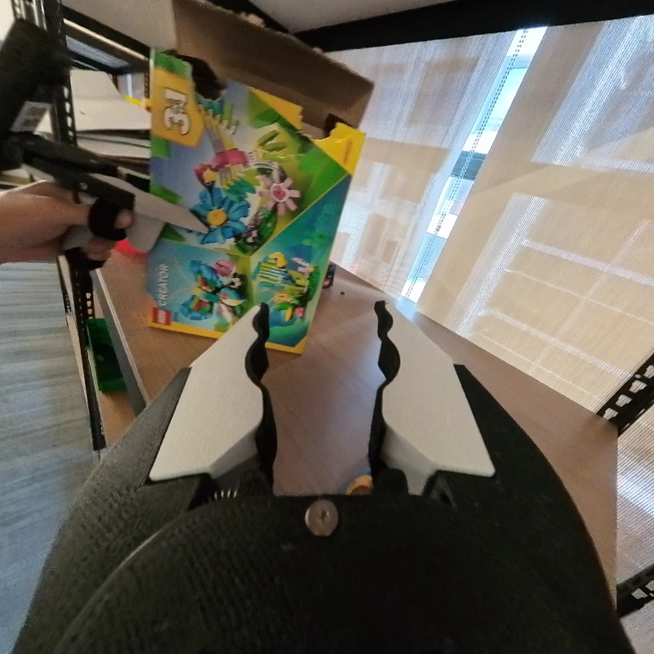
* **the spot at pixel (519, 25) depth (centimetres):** 49
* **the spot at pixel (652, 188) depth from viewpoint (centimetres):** 41
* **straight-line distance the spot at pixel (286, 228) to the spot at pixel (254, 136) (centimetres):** 8
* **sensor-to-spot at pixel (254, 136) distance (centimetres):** 25
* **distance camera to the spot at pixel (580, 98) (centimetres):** 45
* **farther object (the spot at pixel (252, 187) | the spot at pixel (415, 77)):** spot at pixel (415, 77)
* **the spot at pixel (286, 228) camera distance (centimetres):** 29
